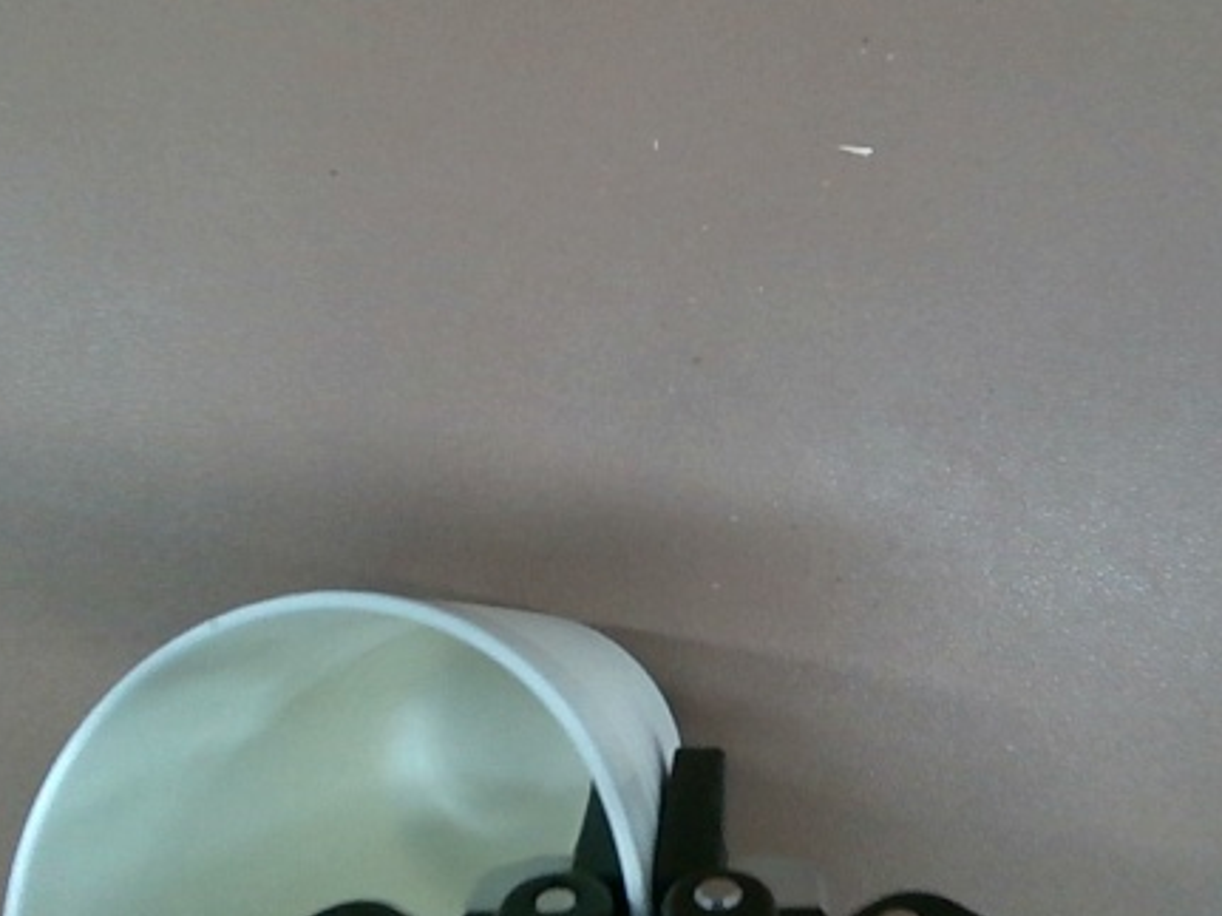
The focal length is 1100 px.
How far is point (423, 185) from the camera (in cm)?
21.3
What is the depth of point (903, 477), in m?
0.201
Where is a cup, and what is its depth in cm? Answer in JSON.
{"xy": [318, 752], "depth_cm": 18.1}
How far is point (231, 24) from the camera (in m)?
0.219
